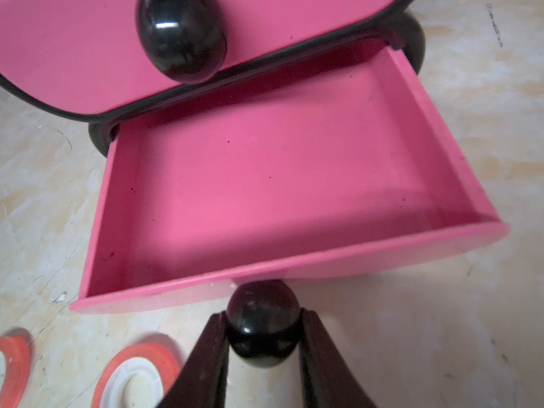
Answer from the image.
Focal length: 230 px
Out of the spot at column 80, row 270 and the spot at column 115, row 71, the one further from the camera is the spot at column 80, row 270.
The spot at column 173, row 184 appears at a camera distance of 15 centimeters.
Looking at the spot at column 249, row 344 and the spot at column 343, row 173, the one further back is the spot at column 343, row 173.
Straight-line distance, the spot at column 115, row 71 to the spot at column 519, row 264: 20 centimeters.
The spot at column 57, row 350 lies at roughly 15 centimeters from the camera.
From the lens, the spot at column 519, row 264 is about 11 centimeters away.
The distance from the spot at column 173, row 184 to the spot at column 57, row 350 is 13 centimeters.
